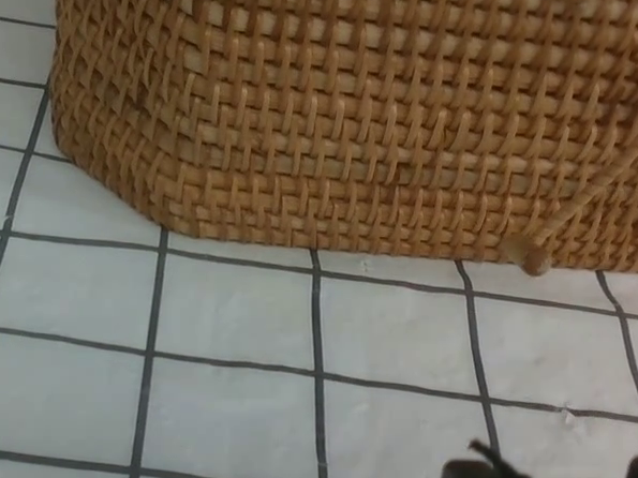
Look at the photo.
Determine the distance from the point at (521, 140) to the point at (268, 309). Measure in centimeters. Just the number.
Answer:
8.7
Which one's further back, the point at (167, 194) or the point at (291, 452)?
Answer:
point at (167, 194)
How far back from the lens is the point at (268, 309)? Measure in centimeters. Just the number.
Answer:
28.7
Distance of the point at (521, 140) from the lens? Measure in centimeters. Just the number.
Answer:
29.1
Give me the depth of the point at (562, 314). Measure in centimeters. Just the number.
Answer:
31.7
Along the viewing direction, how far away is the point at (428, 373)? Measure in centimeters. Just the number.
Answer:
28.4
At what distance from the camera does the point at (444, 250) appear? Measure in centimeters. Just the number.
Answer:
31.8
